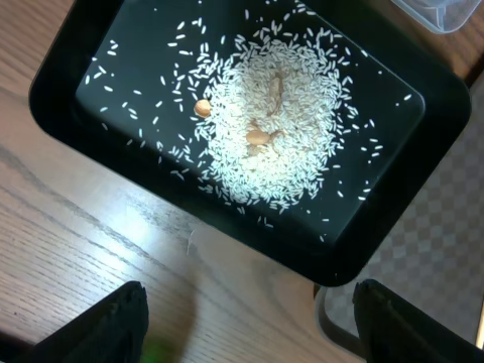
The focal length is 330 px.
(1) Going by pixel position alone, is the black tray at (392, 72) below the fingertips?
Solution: no
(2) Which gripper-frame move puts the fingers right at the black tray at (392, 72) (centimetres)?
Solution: right by 11.9 / up by 3.6 / forward by 21.0
